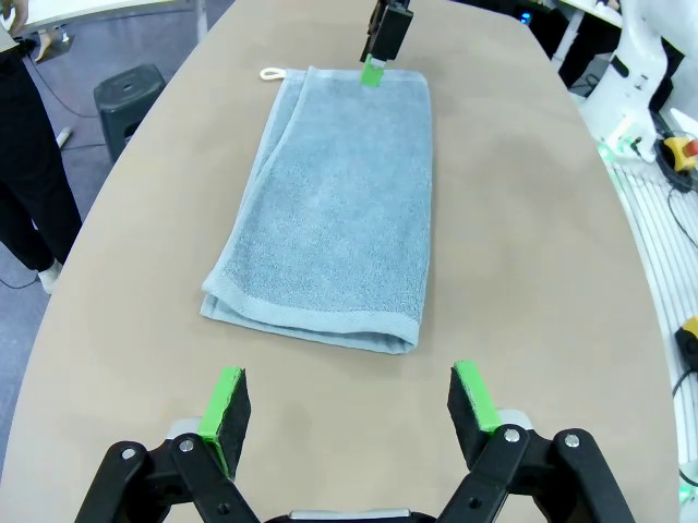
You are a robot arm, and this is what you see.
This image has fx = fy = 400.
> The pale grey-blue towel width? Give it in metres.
0.174
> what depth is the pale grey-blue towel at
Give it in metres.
0.354
